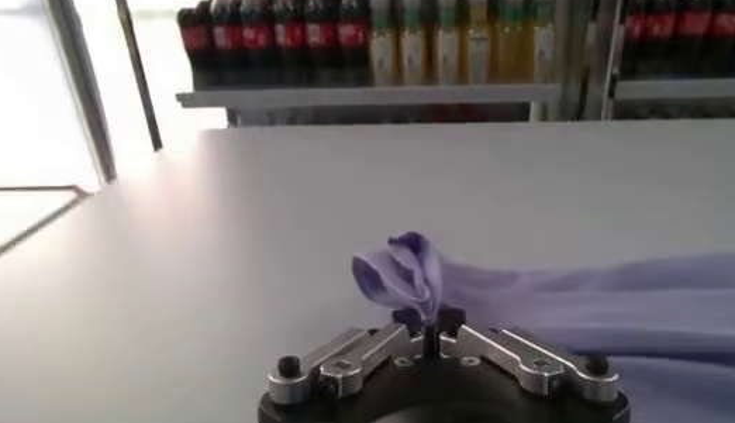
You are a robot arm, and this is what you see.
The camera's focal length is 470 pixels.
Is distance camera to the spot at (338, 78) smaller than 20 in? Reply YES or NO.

NO

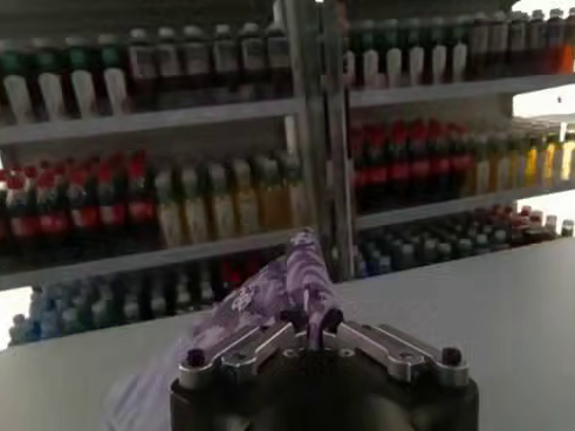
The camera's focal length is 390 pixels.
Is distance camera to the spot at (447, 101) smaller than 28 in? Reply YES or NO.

NO

